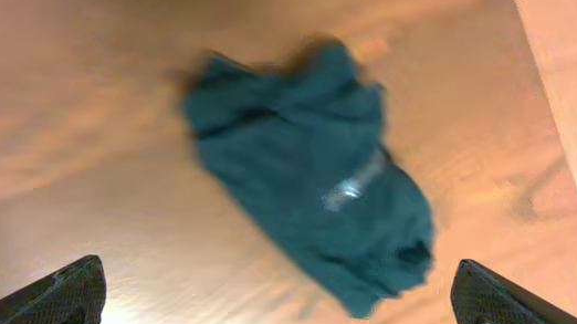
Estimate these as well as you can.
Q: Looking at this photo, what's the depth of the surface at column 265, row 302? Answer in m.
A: 0.286m
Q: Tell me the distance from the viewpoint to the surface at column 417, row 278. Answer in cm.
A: 32.8cm
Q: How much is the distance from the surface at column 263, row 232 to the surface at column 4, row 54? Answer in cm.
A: 21.8cm
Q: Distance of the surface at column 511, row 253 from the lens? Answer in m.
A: 0.380m
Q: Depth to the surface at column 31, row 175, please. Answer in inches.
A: 9.1in
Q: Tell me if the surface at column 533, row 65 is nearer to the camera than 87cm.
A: yes
